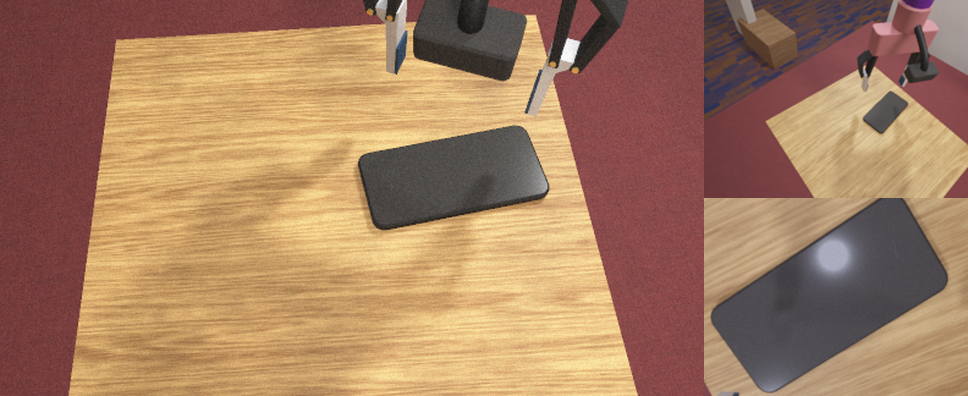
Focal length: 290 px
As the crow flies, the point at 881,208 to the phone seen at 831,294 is 6.1 centimeters.
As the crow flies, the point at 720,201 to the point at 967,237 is 16.0 centimeters.
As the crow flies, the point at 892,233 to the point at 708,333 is 14.0 centimeters.
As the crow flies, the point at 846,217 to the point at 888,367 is 10.6 centimeters.
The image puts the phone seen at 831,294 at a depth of 18.5 centimeters.
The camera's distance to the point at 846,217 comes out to 18.5 centimeters.
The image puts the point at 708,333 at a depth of 19.7 centimeters.
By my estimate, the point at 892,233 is 17.8 centimeters from the camera.
